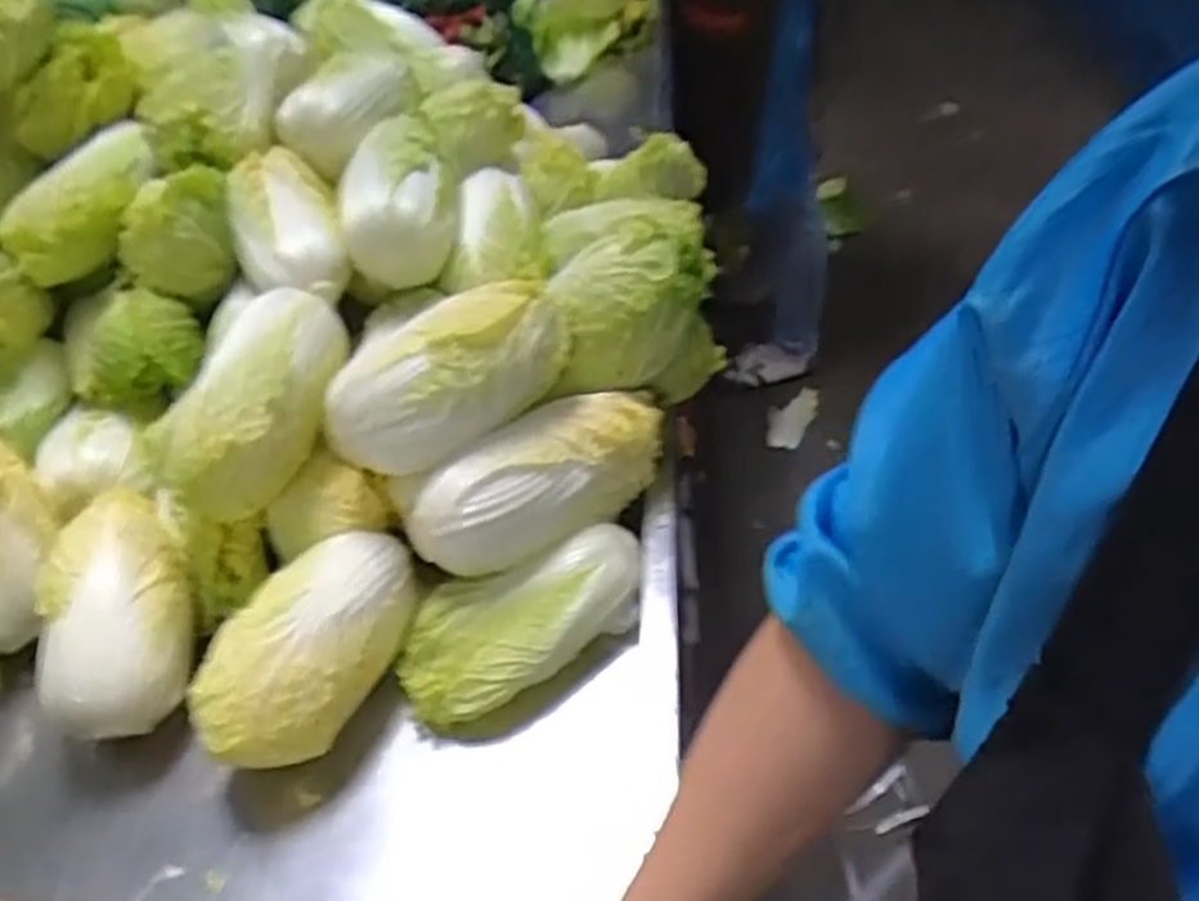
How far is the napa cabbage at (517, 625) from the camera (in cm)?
66.2
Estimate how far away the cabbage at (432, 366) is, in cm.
66.3
